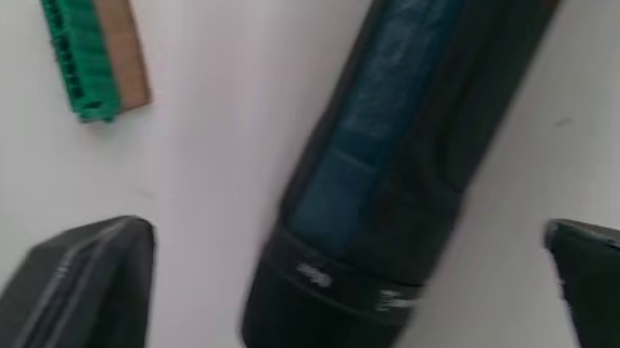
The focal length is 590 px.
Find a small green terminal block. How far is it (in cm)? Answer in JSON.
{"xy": [70, 14], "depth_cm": 15.9}
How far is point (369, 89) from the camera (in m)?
0.12
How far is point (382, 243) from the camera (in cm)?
12.2
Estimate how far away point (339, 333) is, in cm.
12.5
